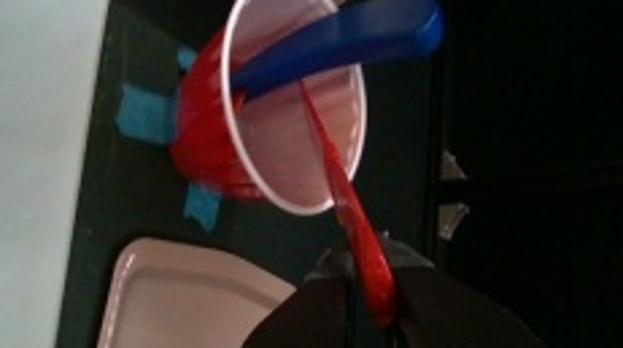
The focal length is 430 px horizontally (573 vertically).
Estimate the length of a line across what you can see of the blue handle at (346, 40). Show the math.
True size ≈ 12.0 cm
Edge pixels: (242, 68), (440, 16)
Size in pixels = √((440 − 242)² + (68 − 16)²) = 205 px
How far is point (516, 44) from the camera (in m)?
0.45
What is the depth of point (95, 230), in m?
0.24
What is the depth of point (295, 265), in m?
0.34
